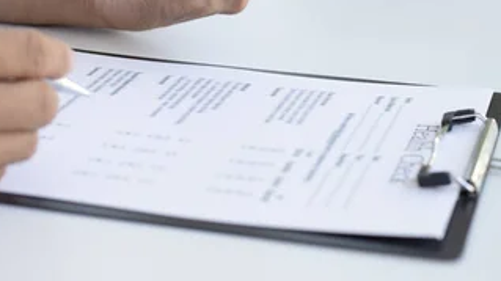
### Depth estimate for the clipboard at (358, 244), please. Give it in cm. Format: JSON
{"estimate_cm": 73.8}

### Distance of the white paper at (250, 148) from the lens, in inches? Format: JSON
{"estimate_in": 32.5}

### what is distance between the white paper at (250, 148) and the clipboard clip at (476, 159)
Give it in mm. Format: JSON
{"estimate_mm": 124}

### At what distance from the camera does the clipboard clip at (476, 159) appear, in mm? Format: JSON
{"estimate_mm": 804}

